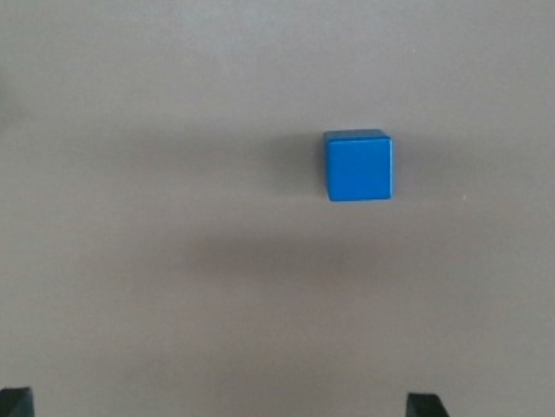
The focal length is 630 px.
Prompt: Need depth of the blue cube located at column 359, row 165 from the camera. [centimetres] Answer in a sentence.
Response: It's about 49.2 centimetres away.

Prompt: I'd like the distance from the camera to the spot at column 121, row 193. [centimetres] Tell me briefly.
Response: Looks like 54.8 centimetres.

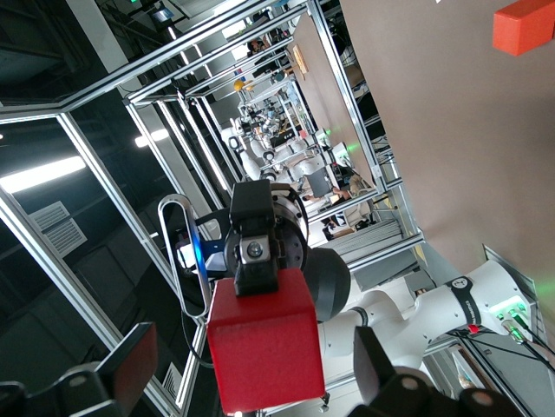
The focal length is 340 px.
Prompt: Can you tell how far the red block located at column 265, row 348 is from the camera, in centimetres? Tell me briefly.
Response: 16.0 centimetres, roughly.

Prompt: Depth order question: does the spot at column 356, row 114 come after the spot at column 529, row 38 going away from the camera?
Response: yes

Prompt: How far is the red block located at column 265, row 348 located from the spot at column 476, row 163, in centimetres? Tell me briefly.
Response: About 81.2 centimetres.

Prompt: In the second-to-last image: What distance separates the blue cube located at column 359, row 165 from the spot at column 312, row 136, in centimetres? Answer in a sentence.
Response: I'd say 6.1 centimetres.

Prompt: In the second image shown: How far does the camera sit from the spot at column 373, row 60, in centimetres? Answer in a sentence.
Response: Its depth is about 118.4 centimetres.

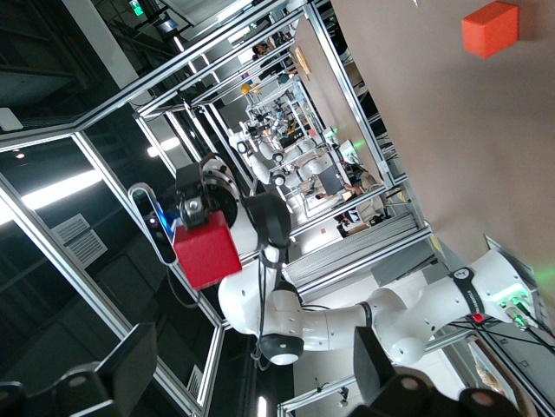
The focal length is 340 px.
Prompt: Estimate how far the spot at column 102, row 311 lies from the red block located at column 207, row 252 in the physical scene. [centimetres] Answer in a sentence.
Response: The distance is about 91.8 centimetres.

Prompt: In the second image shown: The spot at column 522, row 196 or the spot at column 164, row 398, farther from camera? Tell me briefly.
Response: the spot at column 164, row 398

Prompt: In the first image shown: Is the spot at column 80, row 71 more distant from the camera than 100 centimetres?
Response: no

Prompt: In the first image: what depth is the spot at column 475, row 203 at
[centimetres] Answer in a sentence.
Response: It's 54.8 centimetres away.

